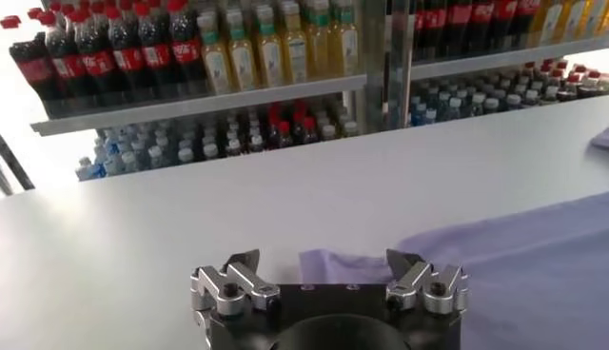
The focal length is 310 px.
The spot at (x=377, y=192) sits 30 cm from the camera.
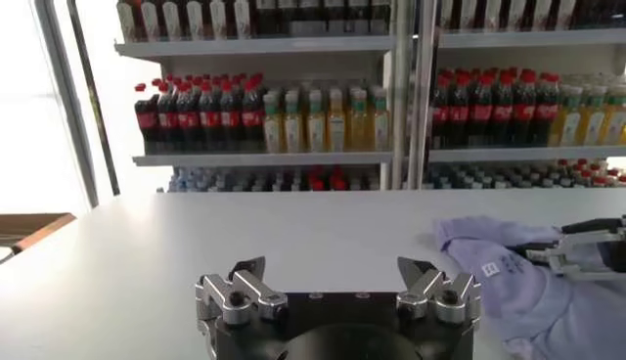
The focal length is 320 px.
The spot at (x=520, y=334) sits 27 cm from the camera.
